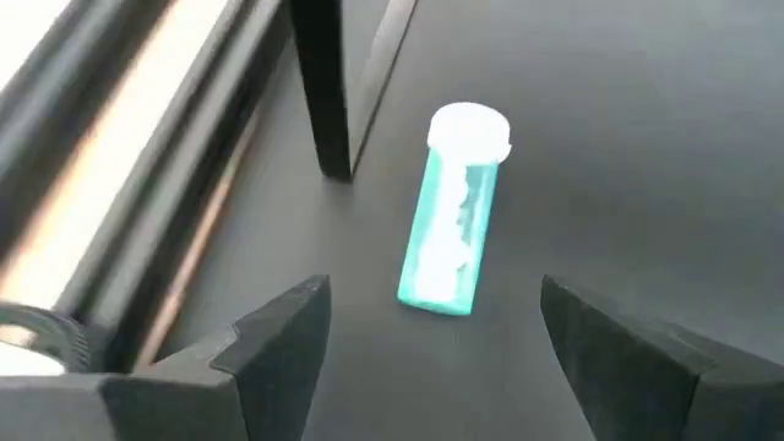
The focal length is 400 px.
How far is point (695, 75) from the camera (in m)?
0.17
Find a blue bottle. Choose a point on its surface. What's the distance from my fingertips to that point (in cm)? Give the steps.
Where the fingertips would meet: pixel (432, 294), depth ≈ 11.0 cm
Blue bottle: pixel (469, 146), depth ≈ 12.6 cm
Forward = object depth - fingertip depth = 12.6 - 11.0 = 1.6 cm
Right of the fingertips ≈ 1.3 cm
Down from the fingertips ≈ -4.4 cm
Total distance = sqrt(forward^2 + right^2 + down^2) = sqrt(1.6^2 + 1.3^2 + (-4.4)^2) = 4.9 cm
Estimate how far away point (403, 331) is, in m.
0.12
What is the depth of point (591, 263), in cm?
13.5
